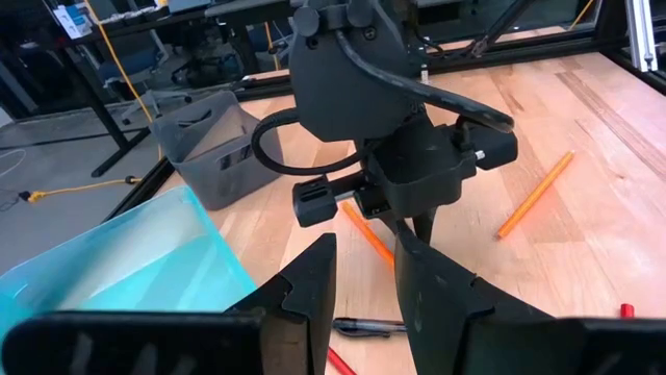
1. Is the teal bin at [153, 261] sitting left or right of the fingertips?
left
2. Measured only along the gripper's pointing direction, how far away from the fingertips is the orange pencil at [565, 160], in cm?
26.7
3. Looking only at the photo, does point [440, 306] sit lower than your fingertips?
yes
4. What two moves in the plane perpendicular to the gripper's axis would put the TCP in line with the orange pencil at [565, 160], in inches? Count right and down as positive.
[9.7, 1.6]
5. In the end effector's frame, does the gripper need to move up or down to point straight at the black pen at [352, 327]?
down
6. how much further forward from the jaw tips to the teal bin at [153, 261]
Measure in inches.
9.5
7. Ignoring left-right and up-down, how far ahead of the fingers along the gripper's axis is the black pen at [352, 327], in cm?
12.0
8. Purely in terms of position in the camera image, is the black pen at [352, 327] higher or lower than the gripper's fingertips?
lower
